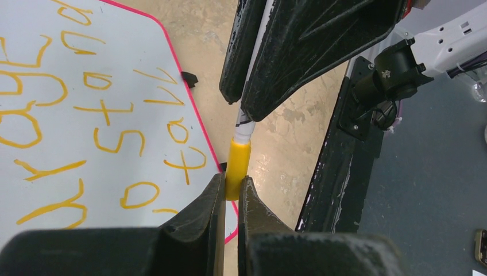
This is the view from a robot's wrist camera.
Width across the yellow cap near column 239, row 154, please.
Answer: 0.4 inches
Looking at this photo, what's the depth of the board near column 108, row 162?
A: 28.1 inches B: 9.4 inches C: 16.2 inches
Answer: B
what length is the yellow cap near column 239, row 154
A: 2.5 inches B: 0.6 inches C: 1.2 inches D: 5.0 inches
Answer: C
